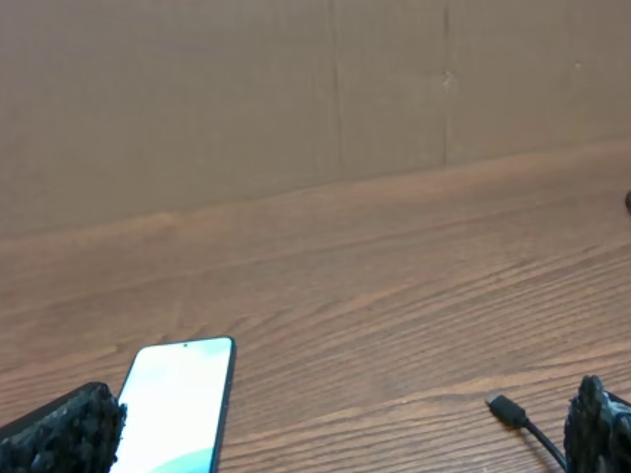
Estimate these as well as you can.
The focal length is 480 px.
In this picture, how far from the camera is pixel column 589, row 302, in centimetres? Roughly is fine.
37 cm.
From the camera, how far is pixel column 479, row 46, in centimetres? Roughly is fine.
60 cm.
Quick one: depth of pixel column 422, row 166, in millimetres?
658 mm.
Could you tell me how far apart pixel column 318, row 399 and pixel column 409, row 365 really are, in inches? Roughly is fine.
3 in.
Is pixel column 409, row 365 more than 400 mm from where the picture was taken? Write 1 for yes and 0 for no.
0
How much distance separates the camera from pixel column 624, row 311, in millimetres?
356 mm.
